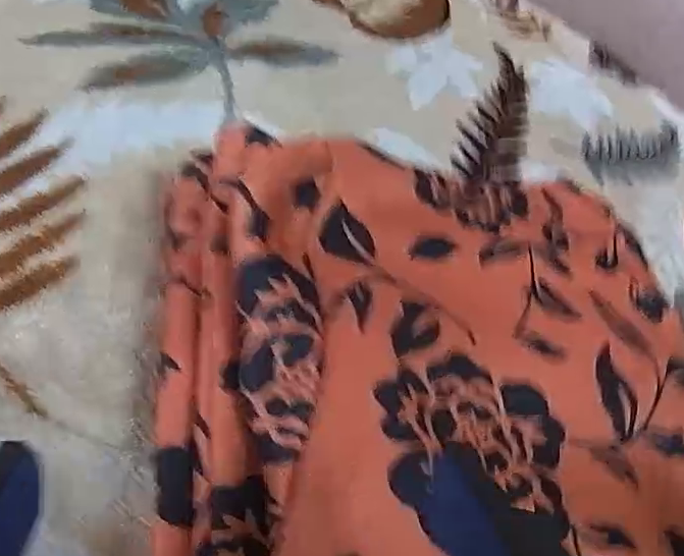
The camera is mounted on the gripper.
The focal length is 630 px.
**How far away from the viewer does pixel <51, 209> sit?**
21.9 cm.

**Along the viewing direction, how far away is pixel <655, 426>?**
22.2 cm.

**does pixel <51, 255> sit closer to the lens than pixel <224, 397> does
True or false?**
False.

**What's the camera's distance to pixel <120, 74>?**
28.3 cm.

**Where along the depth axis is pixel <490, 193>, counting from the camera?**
27.5 cm.

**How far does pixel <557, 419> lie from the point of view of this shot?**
20.2 cm.

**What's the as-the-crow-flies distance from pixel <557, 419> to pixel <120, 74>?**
24.8 cm.

